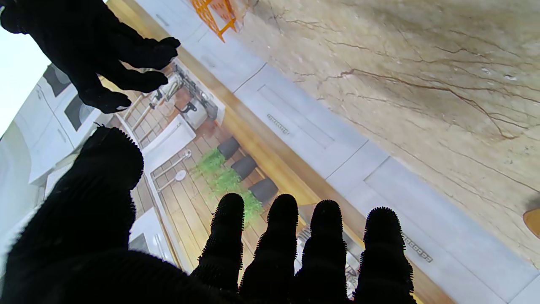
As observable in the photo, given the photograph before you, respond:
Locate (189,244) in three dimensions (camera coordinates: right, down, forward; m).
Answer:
(-0.156, 0.176, 0.483)

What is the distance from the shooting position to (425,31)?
0.175 meters

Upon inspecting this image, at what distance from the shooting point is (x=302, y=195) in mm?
458

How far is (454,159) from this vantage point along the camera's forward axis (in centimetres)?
26.6

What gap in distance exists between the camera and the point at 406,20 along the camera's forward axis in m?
0.181

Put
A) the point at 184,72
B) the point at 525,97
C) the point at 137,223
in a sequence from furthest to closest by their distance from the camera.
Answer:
the point at 184,72 → the point at 137,223 → the point at 525,97

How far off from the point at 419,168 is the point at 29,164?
1271mm

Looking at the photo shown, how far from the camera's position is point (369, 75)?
0.280m

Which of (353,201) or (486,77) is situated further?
(353,201)

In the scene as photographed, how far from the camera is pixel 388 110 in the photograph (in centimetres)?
30.4

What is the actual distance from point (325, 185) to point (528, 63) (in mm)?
337

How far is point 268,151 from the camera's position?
53.4 centimetres

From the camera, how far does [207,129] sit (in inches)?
25.02

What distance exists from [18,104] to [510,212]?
160.1 centimetres

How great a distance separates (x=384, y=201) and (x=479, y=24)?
315mm

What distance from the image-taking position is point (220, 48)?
2.362ft

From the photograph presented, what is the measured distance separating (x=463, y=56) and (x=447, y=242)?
30.4cm

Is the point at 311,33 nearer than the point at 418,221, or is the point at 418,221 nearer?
the point at 311,33

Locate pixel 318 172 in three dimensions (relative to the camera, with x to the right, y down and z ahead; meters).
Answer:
(0.111, 0.025, 0.468)

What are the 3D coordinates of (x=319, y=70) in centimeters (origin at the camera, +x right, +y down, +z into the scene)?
(9.2, -14.9, 38.5)

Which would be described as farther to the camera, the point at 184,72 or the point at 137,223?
the point at 184,72

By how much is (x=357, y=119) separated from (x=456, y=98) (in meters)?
0.215

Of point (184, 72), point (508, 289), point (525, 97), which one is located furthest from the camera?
point (184, 72)
